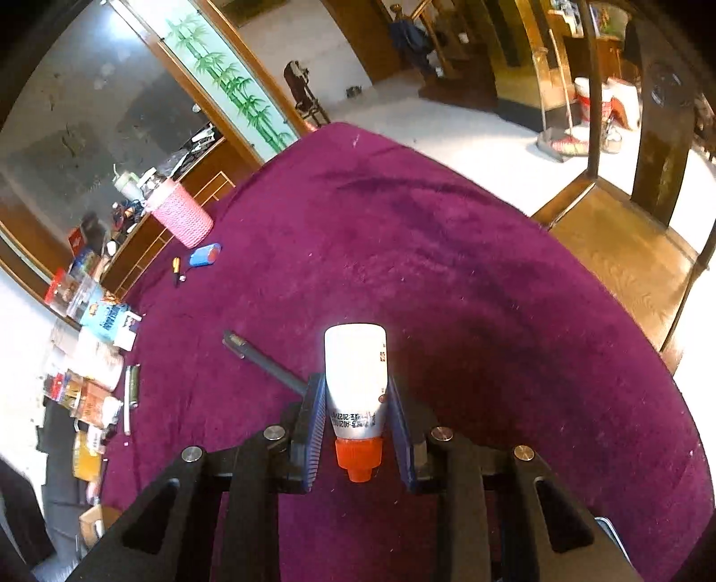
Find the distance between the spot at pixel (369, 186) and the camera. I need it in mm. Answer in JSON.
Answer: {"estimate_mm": 286}
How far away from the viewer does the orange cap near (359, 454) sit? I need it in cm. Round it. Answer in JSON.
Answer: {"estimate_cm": 10}
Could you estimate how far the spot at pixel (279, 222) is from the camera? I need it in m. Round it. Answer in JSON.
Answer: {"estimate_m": 0.35}
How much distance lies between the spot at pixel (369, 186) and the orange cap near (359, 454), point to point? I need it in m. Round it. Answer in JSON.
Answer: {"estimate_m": 0.27}
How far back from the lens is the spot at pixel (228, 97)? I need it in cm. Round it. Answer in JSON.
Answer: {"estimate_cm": 84}
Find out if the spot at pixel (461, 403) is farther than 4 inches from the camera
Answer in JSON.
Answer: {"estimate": true}
